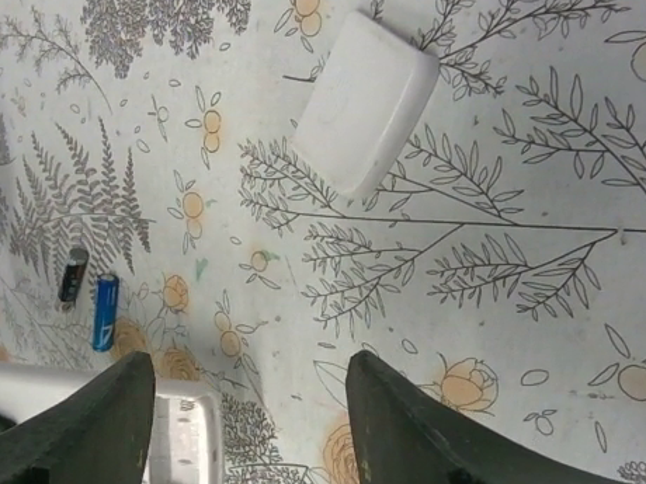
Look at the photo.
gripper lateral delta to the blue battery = left 0.072 meters
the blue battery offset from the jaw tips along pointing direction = 0.117 meters
